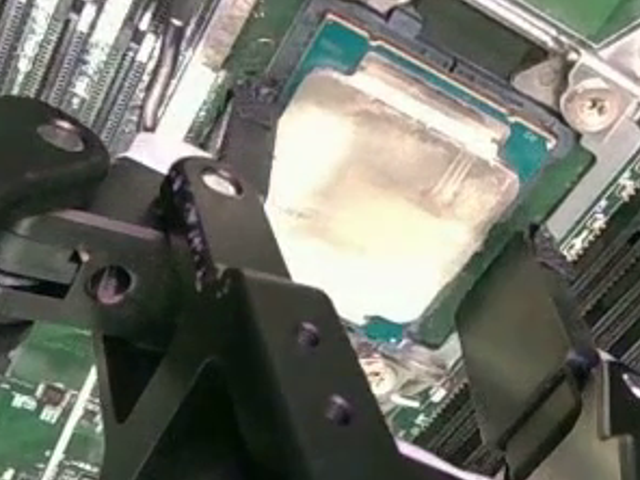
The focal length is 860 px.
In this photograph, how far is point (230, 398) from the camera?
89 millimetres

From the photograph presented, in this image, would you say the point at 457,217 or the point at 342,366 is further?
the point at 457,217

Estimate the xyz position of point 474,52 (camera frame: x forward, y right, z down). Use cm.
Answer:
(14.2, 2.6, -3.1)

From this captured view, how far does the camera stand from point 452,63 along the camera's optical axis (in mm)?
140

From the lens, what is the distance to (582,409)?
4.38 inches

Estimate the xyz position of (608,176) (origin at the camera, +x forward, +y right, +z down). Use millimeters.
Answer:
(153, 52, -11)

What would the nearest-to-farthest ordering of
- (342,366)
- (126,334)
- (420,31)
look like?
1. (342,366)
2. (126,334)
3. (420,31)

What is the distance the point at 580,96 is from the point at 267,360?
0.08 m

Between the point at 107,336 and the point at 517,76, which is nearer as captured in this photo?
the point at 107,336

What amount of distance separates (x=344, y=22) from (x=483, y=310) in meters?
0.05

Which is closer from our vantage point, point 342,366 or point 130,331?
point 342,366

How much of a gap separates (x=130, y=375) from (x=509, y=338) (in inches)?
2.42

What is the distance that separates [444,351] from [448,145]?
50 millimetres

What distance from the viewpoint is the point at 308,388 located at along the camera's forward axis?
3.09 inches

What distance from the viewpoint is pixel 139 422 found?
102 millimetres

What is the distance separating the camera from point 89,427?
194mm

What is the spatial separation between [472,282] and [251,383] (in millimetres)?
93

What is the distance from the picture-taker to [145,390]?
10.4 cm

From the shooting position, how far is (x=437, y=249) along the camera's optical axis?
6.10 inches

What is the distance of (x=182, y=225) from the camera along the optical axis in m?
0.11

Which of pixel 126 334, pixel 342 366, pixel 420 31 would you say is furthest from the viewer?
pixel 420 31

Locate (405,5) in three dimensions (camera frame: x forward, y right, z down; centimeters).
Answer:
(13.7, 1.4, -3.7)

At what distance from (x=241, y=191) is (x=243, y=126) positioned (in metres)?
0.02
